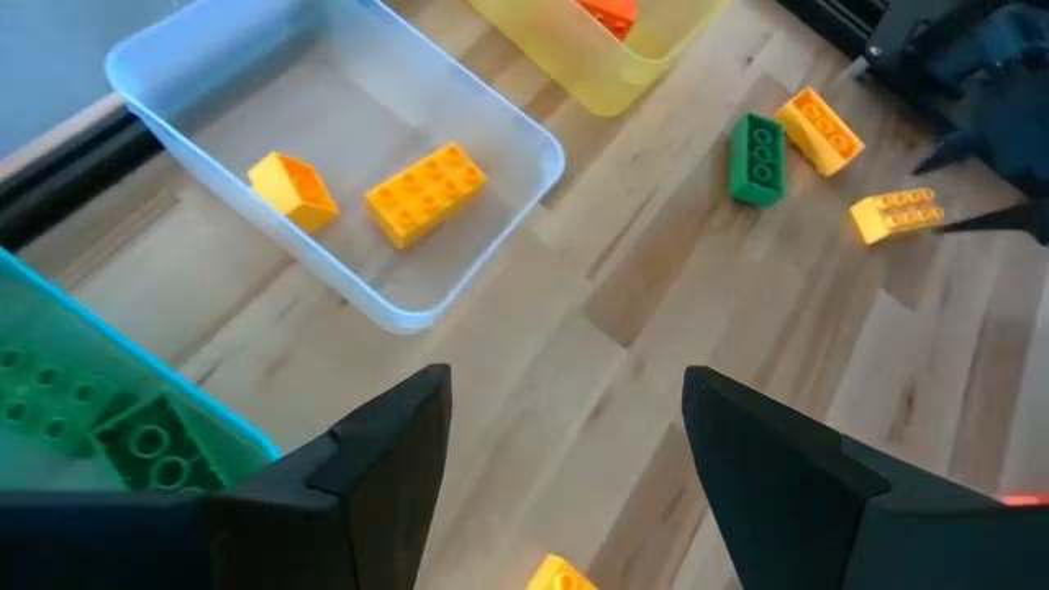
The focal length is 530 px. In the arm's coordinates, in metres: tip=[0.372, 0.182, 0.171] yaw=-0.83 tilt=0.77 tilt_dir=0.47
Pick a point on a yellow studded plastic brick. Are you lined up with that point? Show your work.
Yellow studded plastic brick: at (423, 195)
Going straight down, the gripper lands at: (461, 468)
Offset right in the image ~ -0.032 m
Offset up in the image ~ 0.142 m
Image right, in the arm's axes = (cos(yaw), sin(yaw)) = (cos(-0.83), sin(-0.83)) = (0.675, -0.738)
Image up, in the arm's axes = (-sin(yaw), cos(yaw)) = (0.738, 0.675)
Move = offset right * image right + offset up * image up = -0.032 * (0.675, -0.738) + 0.142 * (0.738, 0.675) = (0.083, 0.119) m
Goal = tip + move = (0.372, 0.182) + (0.083, 0.119) = (0.455, 0.301) m
Distance to move = sqrt(0.083**2 + 0.119**2) = 0.145 m
Lined up (within 0.02 m)? 0.145 >= 0.02, so no
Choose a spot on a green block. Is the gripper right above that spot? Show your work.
Green block: at (756, 158)
Going straight down, the gripper lands at: (461, 468)
Offset right in the image ~ 0.199 m
Offset up in the image ~ 0.214 m
Image right, in the arm's axes = (cos(yaw), sin(yaw)) = (cos(-0.83), sin(-0.83)) = (0.675, -0.738)
Image up, in the arm's axes = (-sin(yaw), cos(yaw)) = (0.738, 0.675)
Move = offset right * image right + offset up * image up = 0.199 * (0.675, -0.738) + 0.214 * (0.738, 0.675) = (0.292, -0.002) m
Goal = tip + move = (0.372, 0.182) + (0.292, -0.002) = (0.664, 0.180) m
Distance to move = sqrt(0.292**2 + (-0.002)**2) = 0.292 m
Lined up (within 0.02 m)? 0.292 >= 0.02, so no
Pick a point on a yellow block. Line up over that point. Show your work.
Yellow block: at (817, 130)
Going straight down, the gripper lands at: (461, 468)
Offset right in the image ~ 0.261 m
Offset up in the image ~ 0.252 m
Image right, in the arm's axes = (cos(yaw), sin(yaw)) = (cos(-0.83), sin(-0.83)) = (0.675, -0.738)
Image up, in the arm's axes = (-sin(yaw), cos(yaw)) = (0.738, 0.675)
Move = offset right * image right + offset up * image up = 0.261 * (0.675, -0.738) + 0.252 * (0.738, 0.675) = (0.362, -0.023) m
Goal = tip + move = (0.372, 0.182) + (0.362, -0.023) = (0.734, 0.159) m
Distance to move = sqrt(0.362**2 + (-0.023)**2) = 0.363 m
Lined up before moving (within 0.02 m)? 0.363 >= 0.02, so no
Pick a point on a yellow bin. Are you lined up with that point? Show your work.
Yellow bin: at (607, 71)
Going straight down, the gripper lands at: (461, 468)
Offset right in the image ~ 0.078 m
Offset up in the image ~ 0.243 m
Image right, in the arm's axes = (cos(yaw), sin(yaw)) = (cos(-0.83), sin(-0.83)) = (0.675, -0.738)
Image up, in the arm's axes = (-sin(yaw), cos(yaw)) = (0.738, 0.675)
Move = offset right * image right + offset up * image up = 0.078 * (0.675, -0.738) + 0.243 * (0.738, 0.675) = (0.232, 0.106) m
Goal = tip + move = (0.372, 0.182) + (0.232, 0.106) = (0.604, 0.288) m
Distance to move = sqrt(0.232**2 + 0.106**2) = 0.255 m
Lined up (within 0.02 m)? 0.255 >= 0.02, so no
